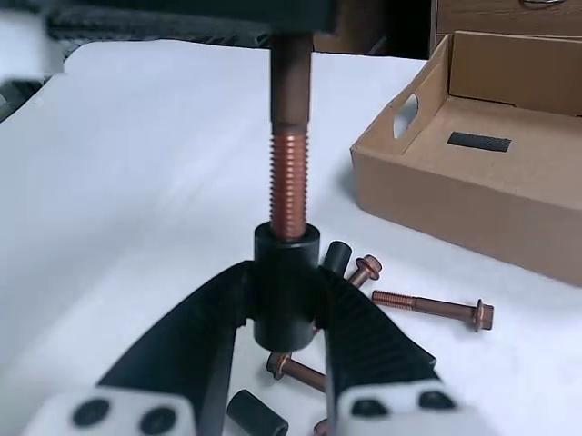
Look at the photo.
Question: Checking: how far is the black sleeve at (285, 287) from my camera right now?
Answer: Somewhere near 127mm.

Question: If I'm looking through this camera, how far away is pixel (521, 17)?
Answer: 1099mm.

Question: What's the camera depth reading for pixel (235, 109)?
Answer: Pixel (235, 109) sits about 505mm away.

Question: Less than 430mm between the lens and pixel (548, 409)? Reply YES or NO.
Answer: YES.

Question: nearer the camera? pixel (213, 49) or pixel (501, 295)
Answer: That would be pixel (501, 295).

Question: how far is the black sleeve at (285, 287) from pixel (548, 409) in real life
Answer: Best guess: 180mm.

